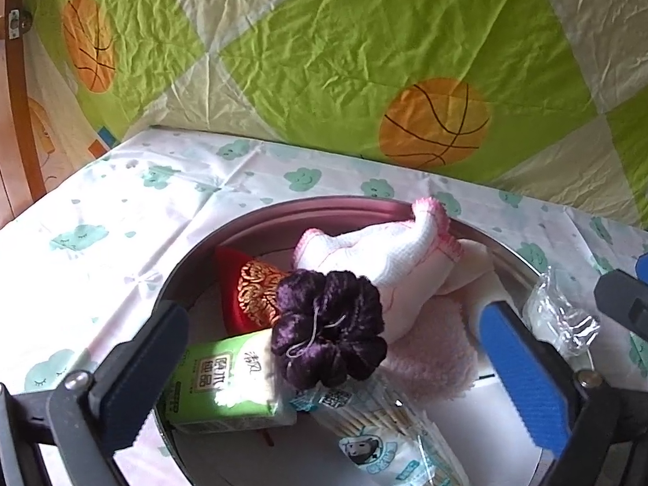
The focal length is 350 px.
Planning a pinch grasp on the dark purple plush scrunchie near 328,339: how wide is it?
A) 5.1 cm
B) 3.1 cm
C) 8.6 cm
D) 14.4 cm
A
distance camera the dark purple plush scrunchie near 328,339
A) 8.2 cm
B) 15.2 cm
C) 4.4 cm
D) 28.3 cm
B
